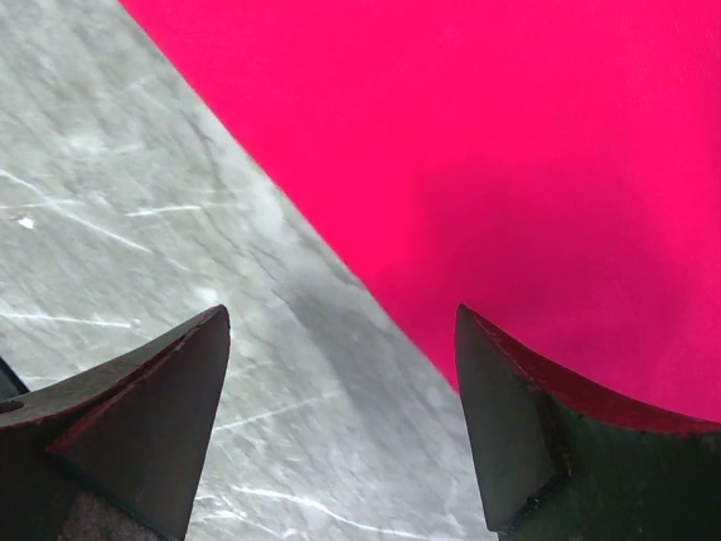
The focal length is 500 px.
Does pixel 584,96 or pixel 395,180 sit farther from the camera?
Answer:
Pixel 395,180
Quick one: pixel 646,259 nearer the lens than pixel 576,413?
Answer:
No
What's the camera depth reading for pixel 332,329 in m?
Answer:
0.177 m
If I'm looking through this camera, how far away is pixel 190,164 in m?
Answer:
0.160 m
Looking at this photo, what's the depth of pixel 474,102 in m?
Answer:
0.128 m
